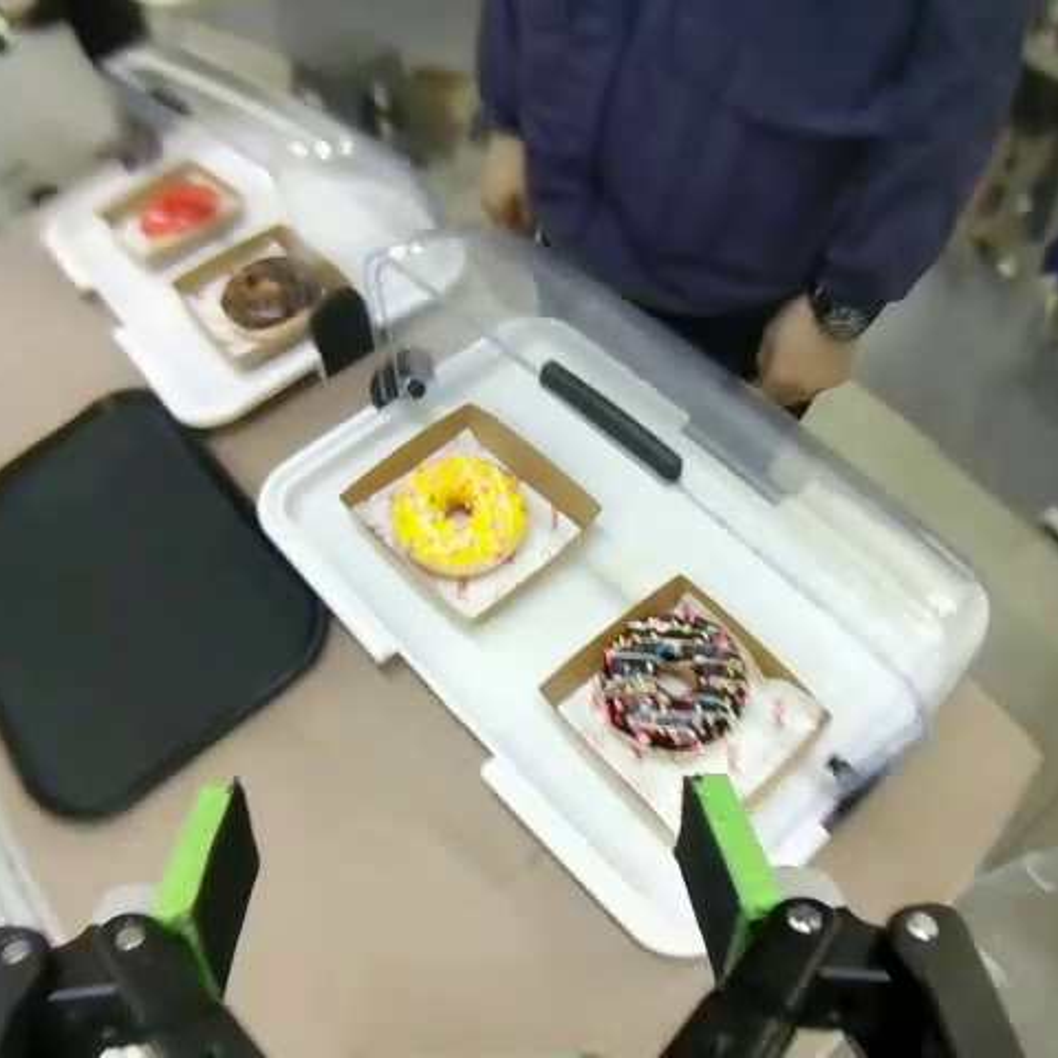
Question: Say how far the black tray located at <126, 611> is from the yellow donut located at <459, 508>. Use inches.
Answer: 10.4 in

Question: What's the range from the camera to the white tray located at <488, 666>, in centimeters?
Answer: 52.0 cm

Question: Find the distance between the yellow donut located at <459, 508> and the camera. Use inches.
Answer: 22.5 in

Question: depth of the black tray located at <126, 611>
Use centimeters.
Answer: 54.8 cm

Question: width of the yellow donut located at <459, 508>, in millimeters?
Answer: 92 mm

